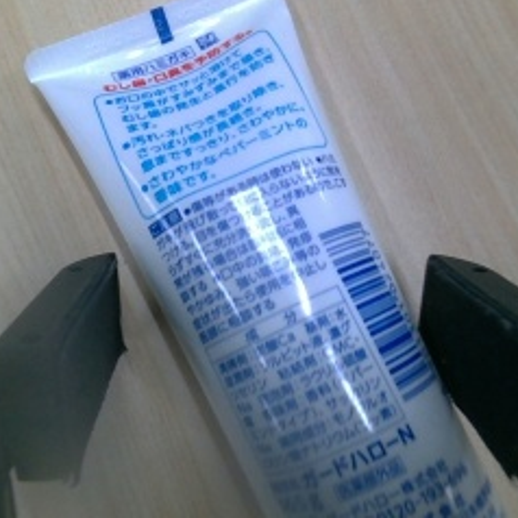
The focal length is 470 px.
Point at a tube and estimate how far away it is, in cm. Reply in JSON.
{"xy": [179, 88], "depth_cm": 10.0}
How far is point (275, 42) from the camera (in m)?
0.10
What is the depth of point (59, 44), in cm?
10.9
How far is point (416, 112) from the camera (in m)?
0.12
